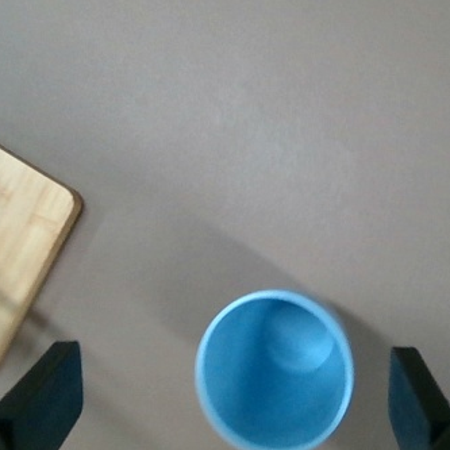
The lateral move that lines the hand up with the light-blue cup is 14 mm to the right.
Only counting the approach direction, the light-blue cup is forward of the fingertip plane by 184 mm.
